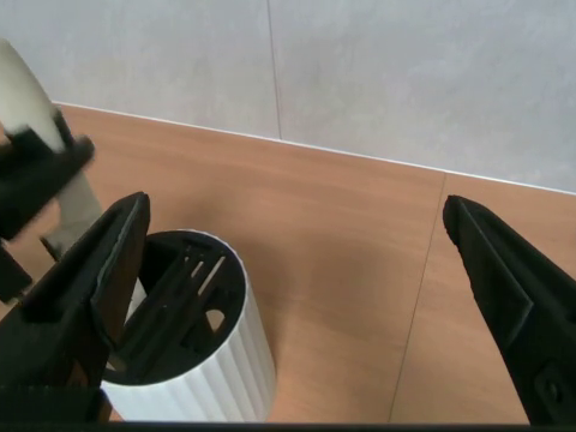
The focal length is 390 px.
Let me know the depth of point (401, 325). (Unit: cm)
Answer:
~50.1 centimetres
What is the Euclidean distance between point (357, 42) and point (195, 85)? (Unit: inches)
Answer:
~13.2 inches
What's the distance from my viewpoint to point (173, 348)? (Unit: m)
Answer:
~0.291 metres
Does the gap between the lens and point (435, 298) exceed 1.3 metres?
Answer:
No
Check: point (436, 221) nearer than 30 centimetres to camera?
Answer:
No
